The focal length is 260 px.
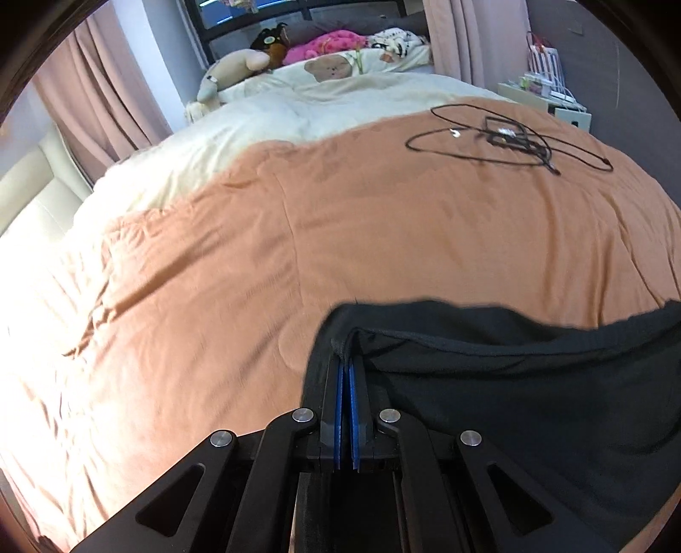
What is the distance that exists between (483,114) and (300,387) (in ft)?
1.908

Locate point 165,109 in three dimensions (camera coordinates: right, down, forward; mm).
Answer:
(-782, -835, 758)

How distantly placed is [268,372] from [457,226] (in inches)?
8.26

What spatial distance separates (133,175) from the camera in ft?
1.744

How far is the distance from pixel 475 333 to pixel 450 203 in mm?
155

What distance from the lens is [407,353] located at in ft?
0.431

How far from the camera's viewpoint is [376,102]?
552 mm

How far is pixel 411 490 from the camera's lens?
46mm

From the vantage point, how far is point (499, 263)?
19.9 centimetres

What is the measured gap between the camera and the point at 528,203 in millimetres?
227

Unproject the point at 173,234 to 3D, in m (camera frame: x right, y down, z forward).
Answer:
(-0.261, -0.095, 0.345)

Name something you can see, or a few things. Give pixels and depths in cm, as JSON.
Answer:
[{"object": "orange blanket", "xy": [340, 238], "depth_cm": 24.7}]

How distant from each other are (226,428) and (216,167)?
1.506ft

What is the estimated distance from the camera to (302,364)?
0.624ft

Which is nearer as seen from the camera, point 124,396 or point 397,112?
point 124,396

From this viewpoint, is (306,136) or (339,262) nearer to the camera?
(339,262)

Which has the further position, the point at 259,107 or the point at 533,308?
the point at 259,107

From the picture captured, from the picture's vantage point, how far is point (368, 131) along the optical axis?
1.320 feet
